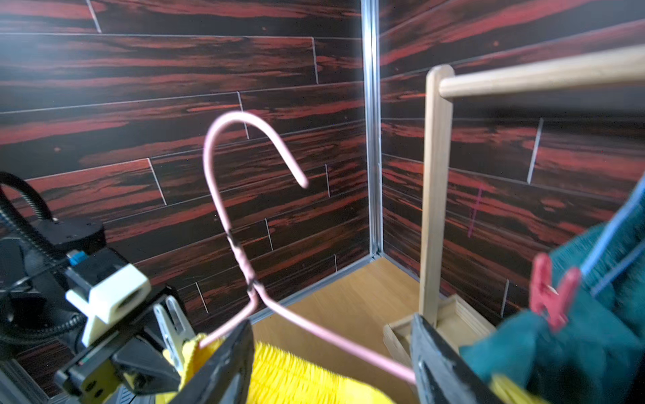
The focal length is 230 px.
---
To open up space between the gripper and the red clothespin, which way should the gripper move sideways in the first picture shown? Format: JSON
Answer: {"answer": "left"}
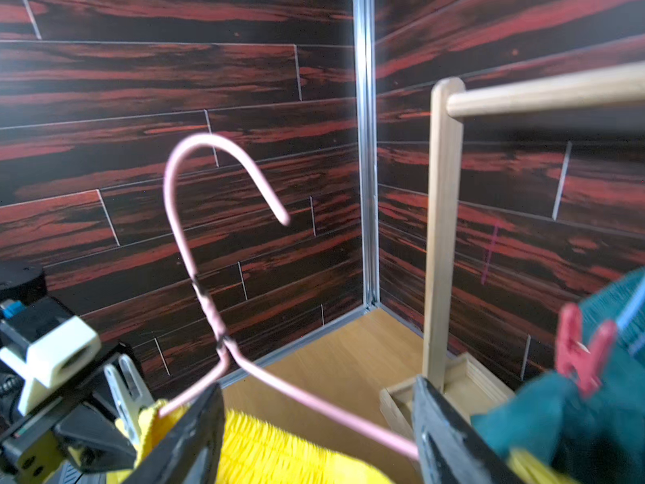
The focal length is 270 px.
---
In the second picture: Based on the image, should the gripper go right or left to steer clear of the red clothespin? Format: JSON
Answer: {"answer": "left"}
